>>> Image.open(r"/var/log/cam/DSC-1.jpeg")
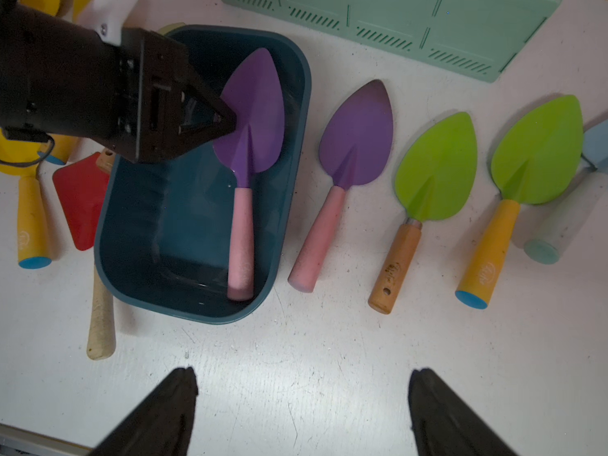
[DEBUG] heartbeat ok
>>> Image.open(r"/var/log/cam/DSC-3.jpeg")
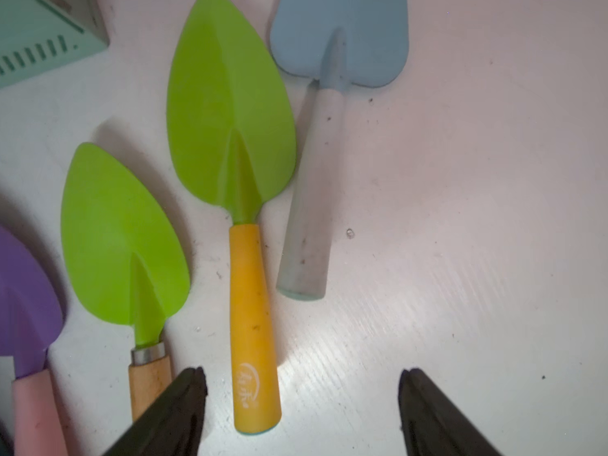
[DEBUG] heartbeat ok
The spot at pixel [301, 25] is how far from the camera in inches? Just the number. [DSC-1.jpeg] 12.8
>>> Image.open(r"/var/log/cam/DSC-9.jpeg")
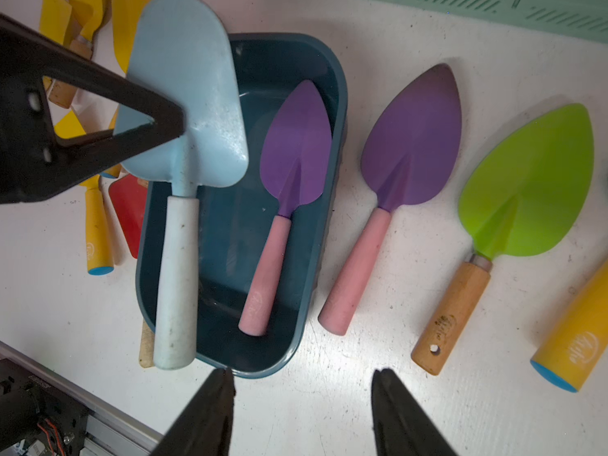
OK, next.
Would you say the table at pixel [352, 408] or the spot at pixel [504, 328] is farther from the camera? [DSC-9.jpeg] table at pixel [352, 408]
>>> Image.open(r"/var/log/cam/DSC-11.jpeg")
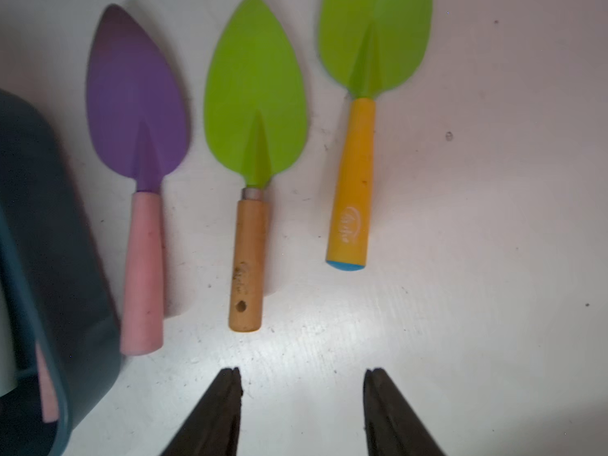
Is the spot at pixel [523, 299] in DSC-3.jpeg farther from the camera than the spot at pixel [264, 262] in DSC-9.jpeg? No
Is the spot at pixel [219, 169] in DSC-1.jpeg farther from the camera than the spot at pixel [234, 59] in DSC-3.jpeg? Yes
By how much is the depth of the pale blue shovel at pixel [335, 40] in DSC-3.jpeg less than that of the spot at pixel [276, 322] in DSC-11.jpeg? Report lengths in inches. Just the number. 2.2
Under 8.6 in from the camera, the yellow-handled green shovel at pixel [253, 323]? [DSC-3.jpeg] Yes
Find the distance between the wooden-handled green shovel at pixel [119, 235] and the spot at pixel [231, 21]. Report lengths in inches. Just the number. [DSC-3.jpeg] 5.3
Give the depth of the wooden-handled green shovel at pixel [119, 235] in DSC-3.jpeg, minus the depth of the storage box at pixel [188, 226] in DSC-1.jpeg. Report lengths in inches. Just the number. -5.4
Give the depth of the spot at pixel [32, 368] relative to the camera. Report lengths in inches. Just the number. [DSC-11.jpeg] 9.1
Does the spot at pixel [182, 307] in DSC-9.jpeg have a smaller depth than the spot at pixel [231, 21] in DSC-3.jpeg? No
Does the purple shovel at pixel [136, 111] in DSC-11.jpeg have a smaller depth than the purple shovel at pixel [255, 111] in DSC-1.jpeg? Yes
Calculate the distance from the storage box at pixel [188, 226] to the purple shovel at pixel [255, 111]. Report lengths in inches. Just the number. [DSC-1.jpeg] 5.4
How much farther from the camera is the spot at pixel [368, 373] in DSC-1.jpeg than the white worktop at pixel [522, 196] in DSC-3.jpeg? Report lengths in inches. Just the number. 4.1
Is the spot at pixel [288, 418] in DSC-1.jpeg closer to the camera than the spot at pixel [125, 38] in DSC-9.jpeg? Yes
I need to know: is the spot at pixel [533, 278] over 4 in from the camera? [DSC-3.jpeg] Yes
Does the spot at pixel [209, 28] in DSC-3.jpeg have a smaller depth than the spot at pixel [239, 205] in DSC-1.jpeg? Yes
